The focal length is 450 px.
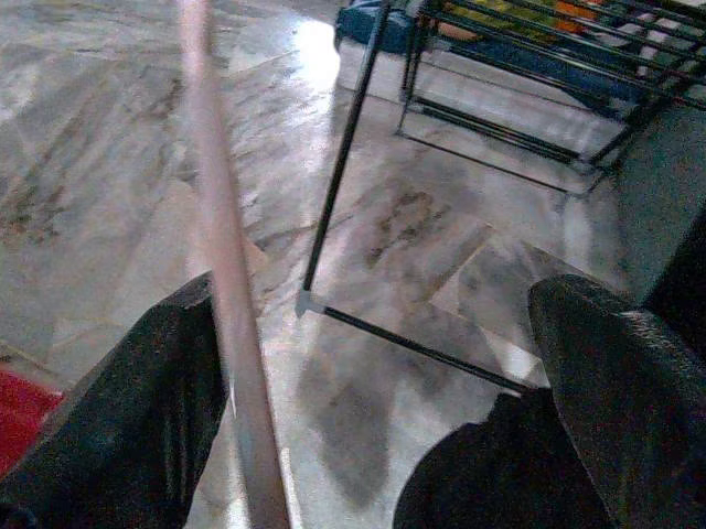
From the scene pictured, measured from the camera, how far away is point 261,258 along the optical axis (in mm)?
889

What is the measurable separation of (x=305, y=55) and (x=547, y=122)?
0.711m

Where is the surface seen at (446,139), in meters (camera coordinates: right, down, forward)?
(0.236, -0.315, 1.164)

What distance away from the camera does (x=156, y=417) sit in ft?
0.205

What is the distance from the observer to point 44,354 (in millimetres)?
731

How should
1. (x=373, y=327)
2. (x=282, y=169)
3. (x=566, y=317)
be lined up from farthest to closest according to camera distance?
(x=282, y=169)
(x=373, y=327)
(x=566, y=317)

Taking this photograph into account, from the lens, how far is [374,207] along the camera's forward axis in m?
1.005

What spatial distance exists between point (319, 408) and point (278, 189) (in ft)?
1.637

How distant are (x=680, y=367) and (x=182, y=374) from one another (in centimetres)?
7.3

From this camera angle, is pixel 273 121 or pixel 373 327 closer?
pixel 373 327

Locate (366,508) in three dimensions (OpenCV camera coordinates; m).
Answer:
(0.016, 0.366, 0.653)

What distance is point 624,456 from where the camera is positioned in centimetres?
7.0

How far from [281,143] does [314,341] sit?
0.528m

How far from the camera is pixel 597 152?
1123 millimetres

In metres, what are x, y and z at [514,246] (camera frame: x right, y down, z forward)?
(0.353, -0.030, 0.992)

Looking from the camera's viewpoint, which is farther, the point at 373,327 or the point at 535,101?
the point at 535,101

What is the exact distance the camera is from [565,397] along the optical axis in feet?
0.283

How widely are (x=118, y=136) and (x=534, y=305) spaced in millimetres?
1130

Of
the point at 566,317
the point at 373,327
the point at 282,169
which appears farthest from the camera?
the point at 282,169

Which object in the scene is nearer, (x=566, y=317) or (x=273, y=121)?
(x=566, y=317)

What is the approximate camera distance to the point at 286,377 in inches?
29.59

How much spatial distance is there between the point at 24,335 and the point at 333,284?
537 mm

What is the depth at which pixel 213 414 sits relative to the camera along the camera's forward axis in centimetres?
8.1
